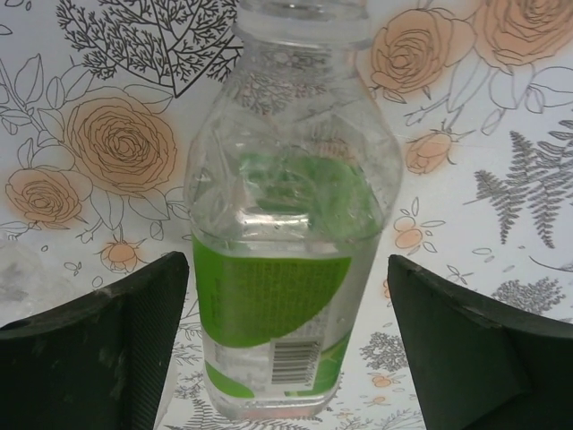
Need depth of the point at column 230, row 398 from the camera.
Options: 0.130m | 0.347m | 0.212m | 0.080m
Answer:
0.130m
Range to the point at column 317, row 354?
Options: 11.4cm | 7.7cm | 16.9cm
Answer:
11.4cm
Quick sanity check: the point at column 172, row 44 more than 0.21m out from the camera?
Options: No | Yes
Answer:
No
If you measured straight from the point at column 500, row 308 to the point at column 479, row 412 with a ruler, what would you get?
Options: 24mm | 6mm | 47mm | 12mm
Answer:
24mm
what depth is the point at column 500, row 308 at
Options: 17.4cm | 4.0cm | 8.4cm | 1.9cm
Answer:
8.4cm
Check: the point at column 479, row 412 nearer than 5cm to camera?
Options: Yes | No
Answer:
No
